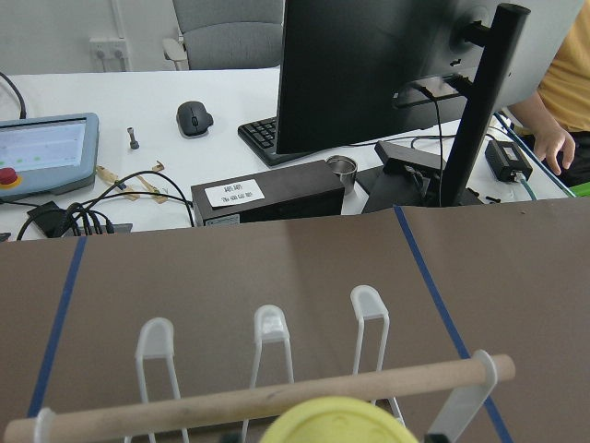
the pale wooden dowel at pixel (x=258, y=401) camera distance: 0.20m
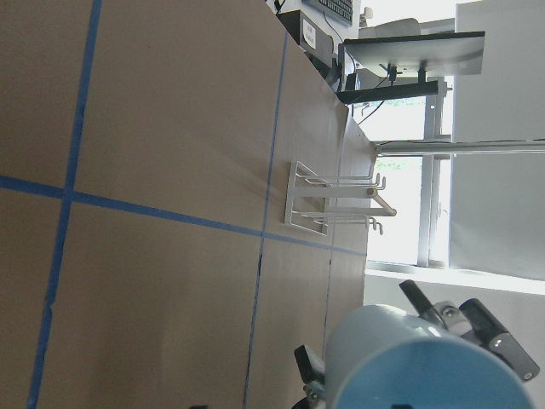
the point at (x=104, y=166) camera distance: 0.41m
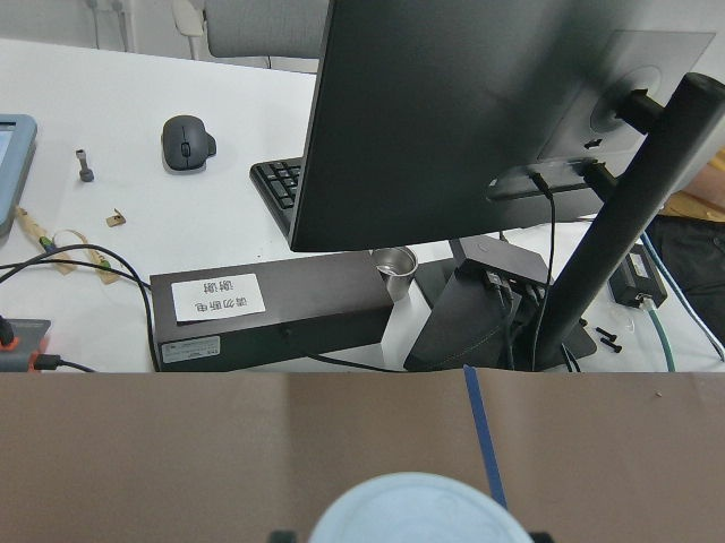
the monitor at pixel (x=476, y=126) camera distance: 0.40m
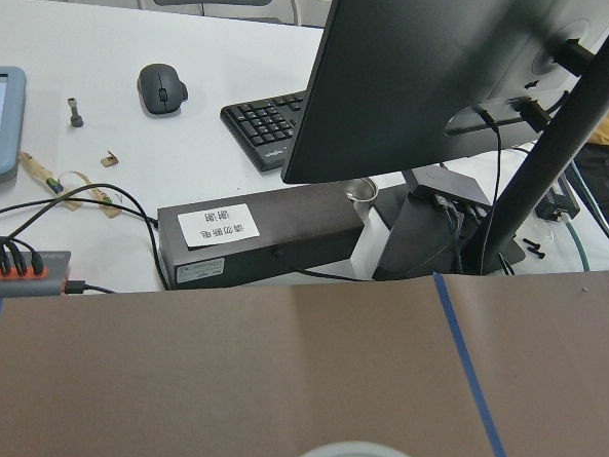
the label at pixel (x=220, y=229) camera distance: 0.52m
